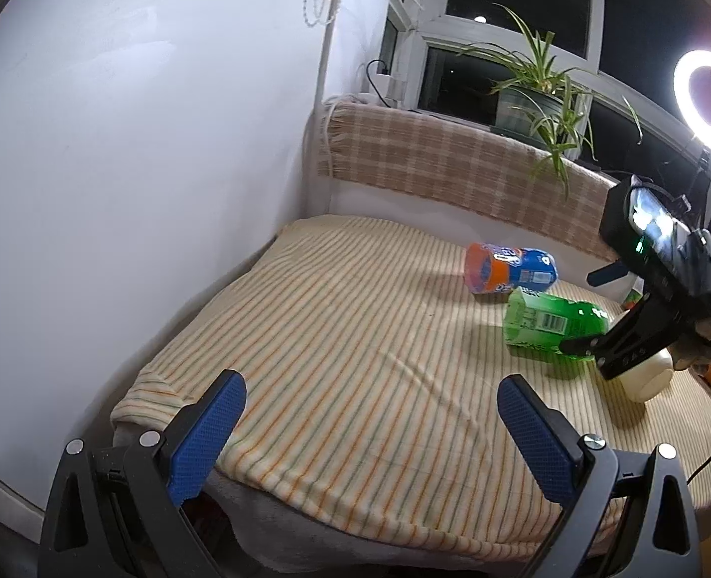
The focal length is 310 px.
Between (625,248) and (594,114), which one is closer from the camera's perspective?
(625,248)

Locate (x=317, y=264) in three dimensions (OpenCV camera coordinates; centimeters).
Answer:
(-4.7, -2.9, 37.1)

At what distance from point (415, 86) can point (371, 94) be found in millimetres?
610

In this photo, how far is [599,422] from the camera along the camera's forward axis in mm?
208

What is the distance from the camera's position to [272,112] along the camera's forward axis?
364 millimetres

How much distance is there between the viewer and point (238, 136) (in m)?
0.323

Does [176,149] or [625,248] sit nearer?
[625,248]

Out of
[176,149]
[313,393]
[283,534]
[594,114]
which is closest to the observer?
[283,534]

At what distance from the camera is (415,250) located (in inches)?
17.68

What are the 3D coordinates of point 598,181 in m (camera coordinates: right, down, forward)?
(0.393, -0.177, 0.361)

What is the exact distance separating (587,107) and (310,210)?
1.163 metres

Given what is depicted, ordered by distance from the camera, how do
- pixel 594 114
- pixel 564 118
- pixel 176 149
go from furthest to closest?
pixel 594 114 > pixel 564 118 > pixel 176 149

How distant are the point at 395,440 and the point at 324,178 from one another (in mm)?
453

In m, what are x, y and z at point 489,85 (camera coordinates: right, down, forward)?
(0.526, -0.817, 0.943)

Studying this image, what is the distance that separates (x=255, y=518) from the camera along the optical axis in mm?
139

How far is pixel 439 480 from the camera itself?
6.76 inches

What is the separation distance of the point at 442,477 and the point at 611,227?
20.4 cm

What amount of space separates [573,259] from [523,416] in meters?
0.498

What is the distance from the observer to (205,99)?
0.808 ft

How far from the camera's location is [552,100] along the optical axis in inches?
16.24

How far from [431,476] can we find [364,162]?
1.512 feet

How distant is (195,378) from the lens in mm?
209

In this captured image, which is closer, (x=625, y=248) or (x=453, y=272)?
(x=625, y=248)
